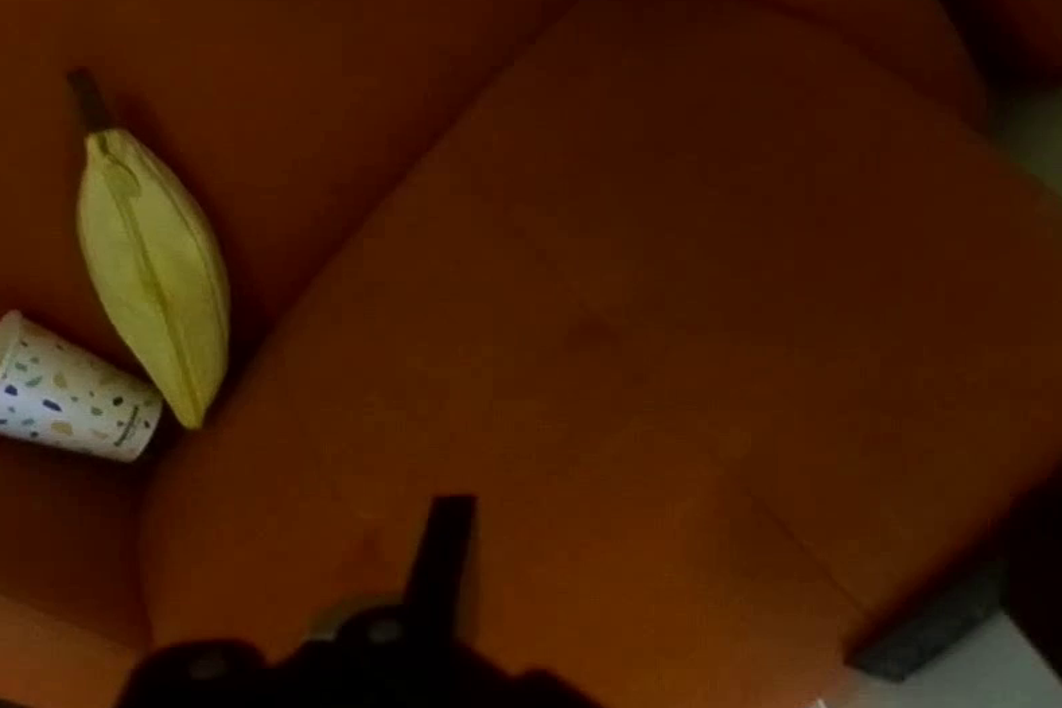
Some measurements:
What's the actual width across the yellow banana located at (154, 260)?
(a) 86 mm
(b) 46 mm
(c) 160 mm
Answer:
a
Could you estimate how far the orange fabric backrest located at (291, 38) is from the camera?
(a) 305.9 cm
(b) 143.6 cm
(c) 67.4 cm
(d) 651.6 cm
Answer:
c
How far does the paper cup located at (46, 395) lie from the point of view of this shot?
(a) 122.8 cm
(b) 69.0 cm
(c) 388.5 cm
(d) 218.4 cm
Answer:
b
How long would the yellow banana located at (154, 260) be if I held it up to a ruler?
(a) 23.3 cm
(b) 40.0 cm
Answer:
a
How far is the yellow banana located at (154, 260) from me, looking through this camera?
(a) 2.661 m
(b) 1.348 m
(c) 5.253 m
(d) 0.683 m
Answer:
d
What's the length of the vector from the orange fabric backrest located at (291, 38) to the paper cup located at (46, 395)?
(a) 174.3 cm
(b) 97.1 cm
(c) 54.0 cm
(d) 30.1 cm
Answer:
d
